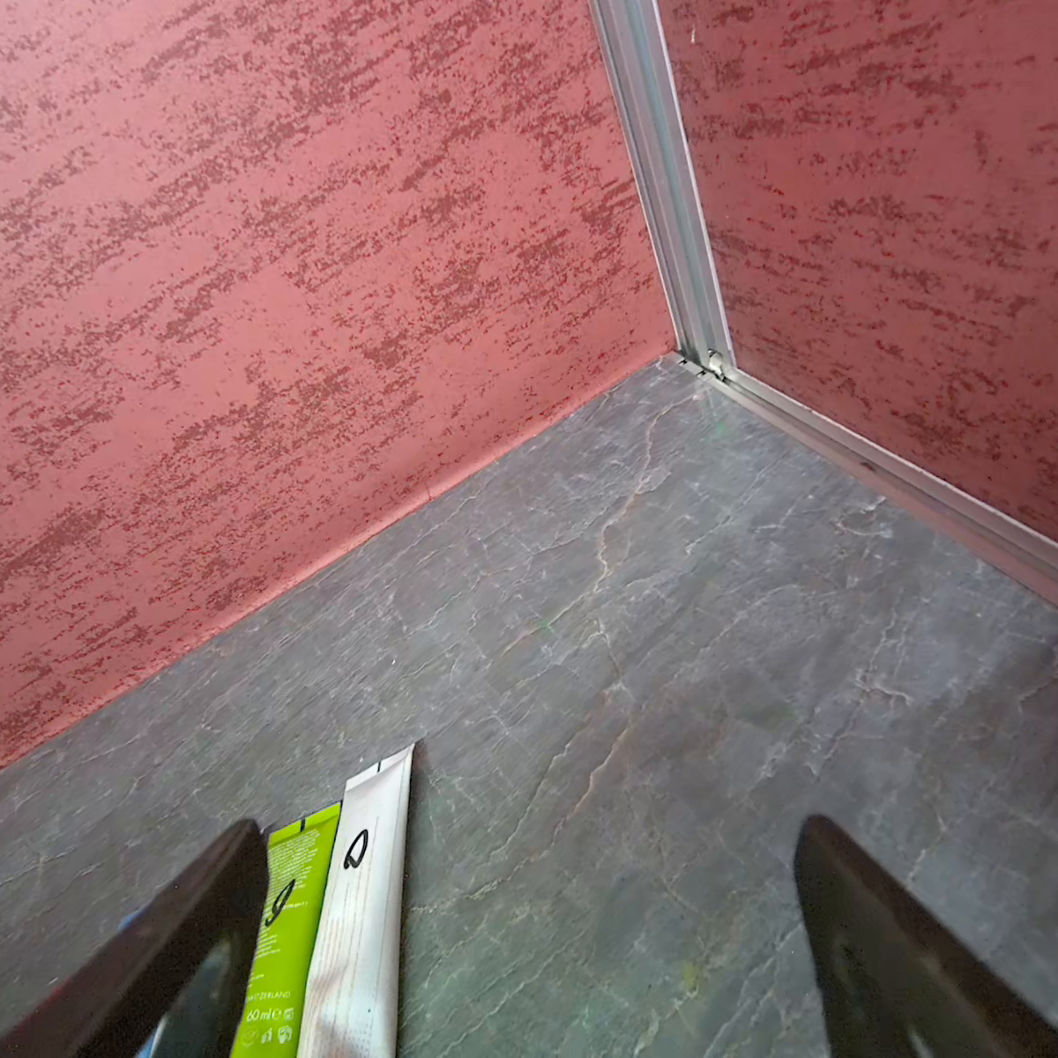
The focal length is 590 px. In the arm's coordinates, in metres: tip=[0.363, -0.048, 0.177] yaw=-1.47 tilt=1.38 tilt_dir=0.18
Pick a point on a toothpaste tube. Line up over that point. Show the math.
Toothpaste tube: pixel (355, 964)
Where the gripper would land: below the picture
Gap right in the picture ≈ -0.145 m
Gap up in the picture ≈ 0.043 m
Picture right, in the arm's axes = (cos(yaw), sin(yaw)) = (cos(-1.47), sin(-1.47)) = (0.101, -0.995)
Picture up, in the arm's axes = (-sin(yaw), cos(yaw)) = (0.995, 0.101)
Move = gap right · picture right + gap up · picture up = -0.145 · (0.101, -0.995) + 0.043 · (0.995, 0.101) = (0.028, 0.149) m
Goal = tip + move = (0.363, -0.048) + (0.028, 0.149) = (0.391, 0.101) m
Length of the move = √(0.028² + 0.149²) = 0.152 m
Lined up before moving (within 0.02 m)? 0.152 ≥ 0.02, so no
